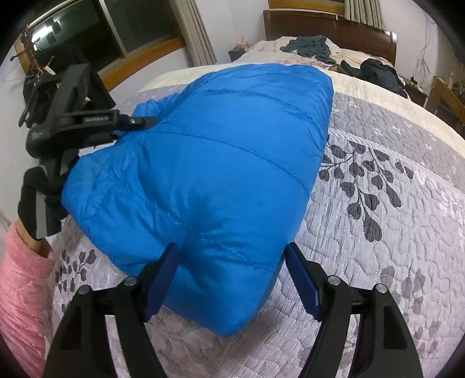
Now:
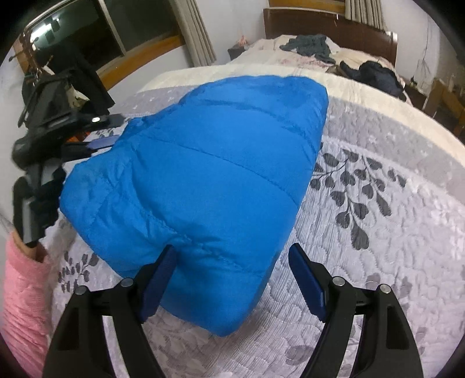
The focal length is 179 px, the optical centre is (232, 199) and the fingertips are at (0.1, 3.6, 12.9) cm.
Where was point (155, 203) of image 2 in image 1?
[159, 193]
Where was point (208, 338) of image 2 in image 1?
[213, 341]
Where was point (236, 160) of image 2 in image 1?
[243, 145]
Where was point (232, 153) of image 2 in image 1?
[239, 139]
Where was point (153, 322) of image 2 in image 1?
[152, 324]
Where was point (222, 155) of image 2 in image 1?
[229, 141]
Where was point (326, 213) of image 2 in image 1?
[337, 204]
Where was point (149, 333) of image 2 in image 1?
[149, 335]
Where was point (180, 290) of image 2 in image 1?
[184, 287]
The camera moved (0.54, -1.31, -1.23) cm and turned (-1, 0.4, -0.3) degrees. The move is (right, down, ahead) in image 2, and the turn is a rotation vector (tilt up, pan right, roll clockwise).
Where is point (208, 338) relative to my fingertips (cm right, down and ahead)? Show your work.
Same point in image 1: (213, 341)
Lens distortion: too large to triangulate
Depth ≈ 14.4 cm
Right of the camera ≈ -2.6 cm
Down from the camera ≈ 14.6 cm
Offset = (right, down, depth) − fingertips = (-2.6, 14.6, 14.4) − (0.1, 3.6, 12.9) = (-2.7, 11.0, 1.5) cm
Would the fingertips close on that exact spot? no
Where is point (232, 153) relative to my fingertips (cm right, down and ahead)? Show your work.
Same point in image 1: (239, 139)
Lens distortion: too large to triangulate
Depth ≈ 13.9 cm
Right of the camera = (x − centre x) × depth ÷ focal length = (232 − 232) × 13.9 ÷ 179 = 0.0 cm
Down from the camera = (y − centre y) × depth ÷ focal length = (153 − 199) × 13.9 ÷ 179 = -3.6 cm
Offset = (right, down, depth) − fingertips = (0.0, -3.6, 13.9) − (0.1, 3.6, 12.9) = (-0.1, -7.2, 1.0) cm
Would the fingertips close on that exact spot? no
